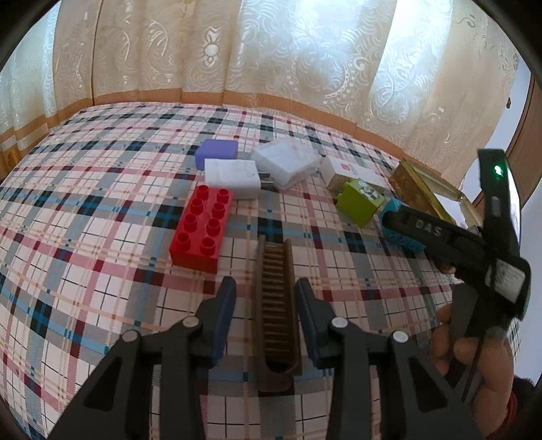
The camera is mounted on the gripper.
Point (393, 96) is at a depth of 30 centimetres.
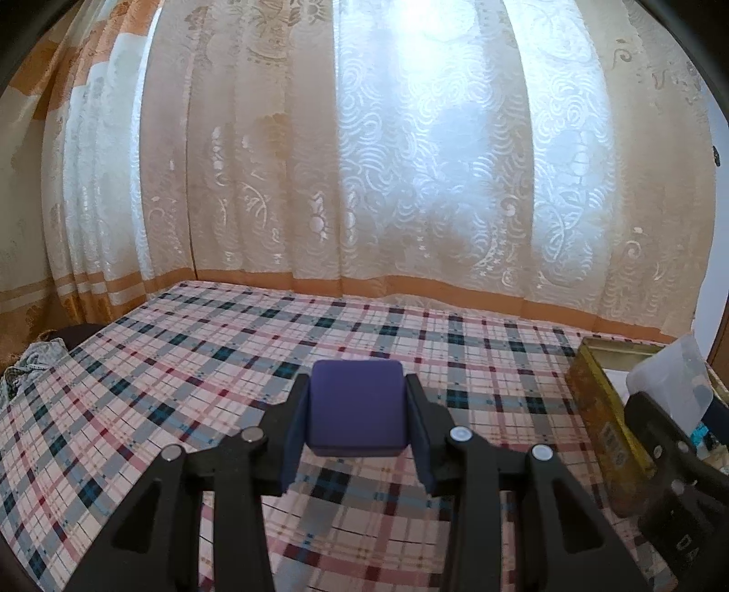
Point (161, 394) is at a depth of 22 centimetres.
